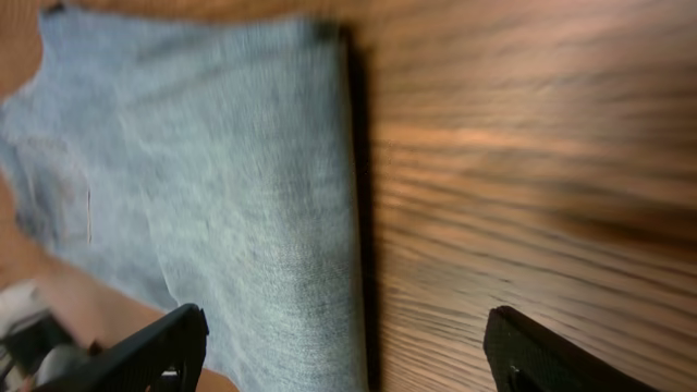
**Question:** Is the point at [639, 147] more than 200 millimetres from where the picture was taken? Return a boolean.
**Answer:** false

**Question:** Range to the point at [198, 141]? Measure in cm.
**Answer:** approximately 16.0 centimetres

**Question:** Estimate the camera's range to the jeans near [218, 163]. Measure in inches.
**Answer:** approximately 6.1 inches

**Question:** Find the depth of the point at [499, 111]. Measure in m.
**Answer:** approximately 0.114 metres

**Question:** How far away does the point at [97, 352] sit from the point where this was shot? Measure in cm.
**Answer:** approximately 58.4 centimetres

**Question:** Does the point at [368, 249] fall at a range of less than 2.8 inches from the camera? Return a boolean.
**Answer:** false

